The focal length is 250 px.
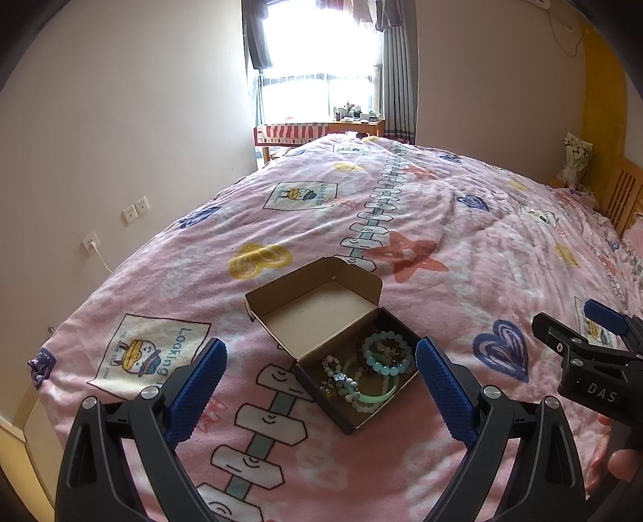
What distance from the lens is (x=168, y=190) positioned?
4.196 ft

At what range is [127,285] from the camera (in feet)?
1.293

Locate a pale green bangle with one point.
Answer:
(378, 398)

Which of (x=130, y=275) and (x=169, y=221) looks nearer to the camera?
(x=130, y=275)

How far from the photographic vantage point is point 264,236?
0.523m

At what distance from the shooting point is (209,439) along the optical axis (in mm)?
224

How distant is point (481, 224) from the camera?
0.580 meters

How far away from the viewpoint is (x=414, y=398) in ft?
0.894

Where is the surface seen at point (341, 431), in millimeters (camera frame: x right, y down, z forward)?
(25, 178, 244)

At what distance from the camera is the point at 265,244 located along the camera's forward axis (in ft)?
1.633

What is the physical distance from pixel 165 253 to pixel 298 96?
8.896 ft

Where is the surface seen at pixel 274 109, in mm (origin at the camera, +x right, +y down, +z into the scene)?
(-550, -2019, 2445)

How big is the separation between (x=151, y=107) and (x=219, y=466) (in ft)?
5.394

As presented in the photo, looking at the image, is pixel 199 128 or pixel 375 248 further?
pixel 199 128

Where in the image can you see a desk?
[322, 131]

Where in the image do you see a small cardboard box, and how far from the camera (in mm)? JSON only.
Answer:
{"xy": [281, 321], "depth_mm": 333}

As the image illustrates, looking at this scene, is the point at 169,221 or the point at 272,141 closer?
the point at 169,221

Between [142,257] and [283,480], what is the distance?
0.531 metres

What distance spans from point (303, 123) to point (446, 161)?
1.332 metres

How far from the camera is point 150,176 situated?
1123 millimetres
